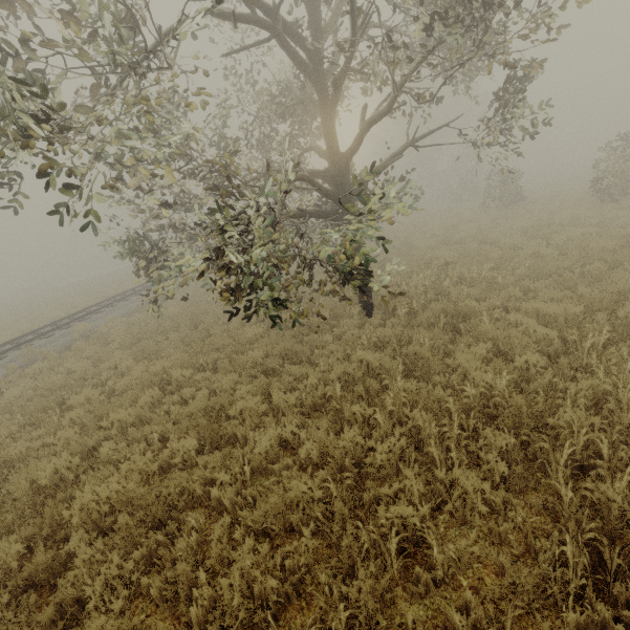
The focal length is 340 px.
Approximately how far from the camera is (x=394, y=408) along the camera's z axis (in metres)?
5.13

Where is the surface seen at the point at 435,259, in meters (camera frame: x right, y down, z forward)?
(5.14, -2.36, 14.38)

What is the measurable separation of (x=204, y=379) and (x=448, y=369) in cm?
573

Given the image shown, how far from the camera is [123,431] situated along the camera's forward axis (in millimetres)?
6911

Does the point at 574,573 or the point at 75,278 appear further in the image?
the point at 75,278

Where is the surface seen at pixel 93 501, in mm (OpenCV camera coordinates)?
(-3362, 2840, 5032)

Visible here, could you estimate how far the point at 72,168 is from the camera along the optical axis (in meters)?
4.31

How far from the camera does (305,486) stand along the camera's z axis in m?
4.07

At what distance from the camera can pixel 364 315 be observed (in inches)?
398

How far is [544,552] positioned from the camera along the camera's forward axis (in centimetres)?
319

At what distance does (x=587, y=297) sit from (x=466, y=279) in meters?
3.51

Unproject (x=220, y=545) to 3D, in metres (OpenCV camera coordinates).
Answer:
(-1.10, 2.68, 3.83)

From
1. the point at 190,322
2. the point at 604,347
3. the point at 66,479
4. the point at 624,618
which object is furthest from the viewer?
the point at 190,322

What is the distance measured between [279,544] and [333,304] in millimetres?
8019

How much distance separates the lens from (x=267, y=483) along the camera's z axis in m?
5.01

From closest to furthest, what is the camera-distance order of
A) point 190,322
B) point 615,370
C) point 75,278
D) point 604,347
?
1. point 615,370
2. point 604,347
3. point 190,322
4. point 75,278

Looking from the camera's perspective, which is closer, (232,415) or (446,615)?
(446,615)

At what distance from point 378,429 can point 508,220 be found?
57.3ft

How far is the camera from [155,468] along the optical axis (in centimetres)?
516

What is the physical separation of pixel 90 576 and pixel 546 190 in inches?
1317

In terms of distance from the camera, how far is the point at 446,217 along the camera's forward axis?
26.1 metres

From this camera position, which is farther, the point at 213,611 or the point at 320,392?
the point at 320,392

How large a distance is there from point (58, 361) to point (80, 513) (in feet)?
32.4
